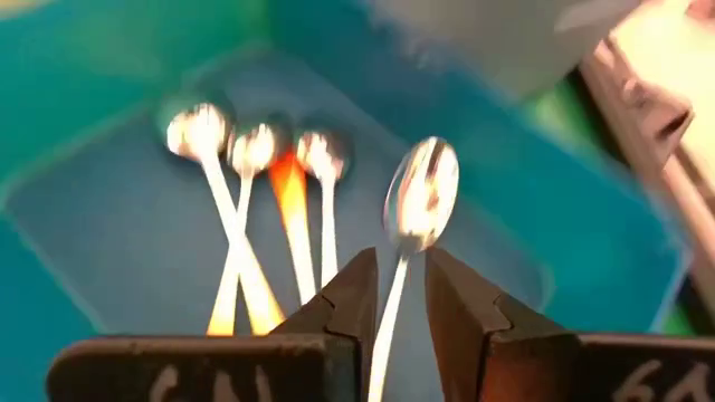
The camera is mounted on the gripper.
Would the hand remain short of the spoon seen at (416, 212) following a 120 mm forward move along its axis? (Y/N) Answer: N
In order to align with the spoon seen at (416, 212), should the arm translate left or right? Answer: Right
